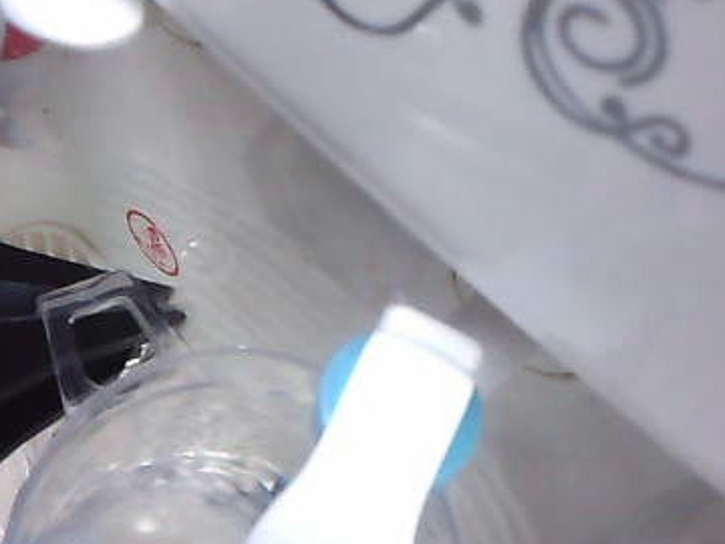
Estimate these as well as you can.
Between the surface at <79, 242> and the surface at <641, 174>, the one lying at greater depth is the surface at <79, 242>.
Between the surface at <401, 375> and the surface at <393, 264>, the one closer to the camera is the surface at <401, 375>.
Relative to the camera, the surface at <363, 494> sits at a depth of 10.2 centimetres.
